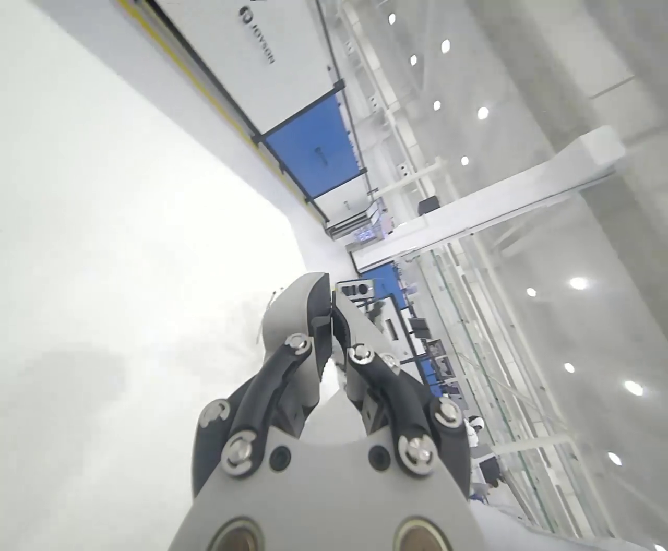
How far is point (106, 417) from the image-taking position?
0.625ft

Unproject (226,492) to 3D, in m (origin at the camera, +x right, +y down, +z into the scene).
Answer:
(-0.024, 0.048, 0.055)

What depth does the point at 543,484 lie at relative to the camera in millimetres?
3883

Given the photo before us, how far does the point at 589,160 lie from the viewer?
2.228 metres

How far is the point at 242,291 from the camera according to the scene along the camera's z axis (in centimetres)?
43.2

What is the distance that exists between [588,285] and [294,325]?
4.229 meters

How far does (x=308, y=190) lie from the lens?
3.085m

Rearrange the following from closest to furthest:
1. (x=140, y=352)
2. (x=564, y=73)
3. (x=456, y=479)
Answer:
1. (x=456, y=479)
2. (x=140, y=352)
3. (x=564, y=73)

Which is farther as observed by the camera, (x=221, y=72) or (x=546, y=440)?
(x=546, y=440)

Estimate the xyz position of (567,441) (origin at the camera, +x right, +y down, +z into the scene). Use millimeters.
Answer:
(3776, 2367, 3572)

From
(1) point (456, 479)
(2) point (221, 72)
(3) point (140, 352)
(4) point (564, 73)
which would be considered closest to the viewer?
(1) point (456, 479)

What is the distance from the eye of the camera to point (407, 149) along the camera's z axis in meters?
4.842

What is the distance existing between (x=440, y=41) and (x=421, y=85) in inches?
31.52

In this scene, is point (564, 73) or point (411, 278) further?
point (411, 278)

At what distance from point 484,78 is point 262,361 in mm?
4931

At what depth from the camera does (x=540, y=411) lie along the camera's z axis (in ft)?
12.624

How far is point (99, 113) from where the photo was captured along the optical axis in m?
0.274

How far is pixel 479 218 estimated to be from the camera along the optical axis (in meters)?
3.064

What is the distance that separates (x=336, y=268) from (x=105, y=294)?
10.770 feet

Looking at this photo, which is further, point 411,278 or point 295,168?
point 411,278

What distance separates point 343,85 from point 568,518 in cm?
689.3

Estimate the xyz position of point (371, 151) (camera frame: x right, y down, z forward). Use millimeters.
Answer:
(888, -2899, 4845)

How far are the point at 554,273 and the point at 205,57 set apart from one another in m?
4.583
